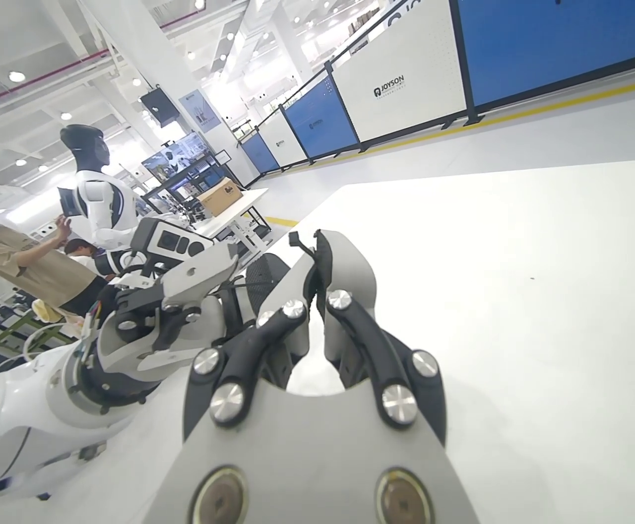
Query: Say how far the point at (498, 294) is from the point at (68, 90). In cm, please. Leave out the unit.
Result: 670.0
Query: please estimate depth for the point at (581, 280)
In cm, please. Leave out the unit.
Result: 21.5
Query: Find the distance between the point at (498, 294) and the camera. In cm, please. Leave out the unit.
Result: 24.5
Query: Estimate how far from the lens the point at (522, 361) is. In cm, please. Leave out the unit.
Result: 19.3
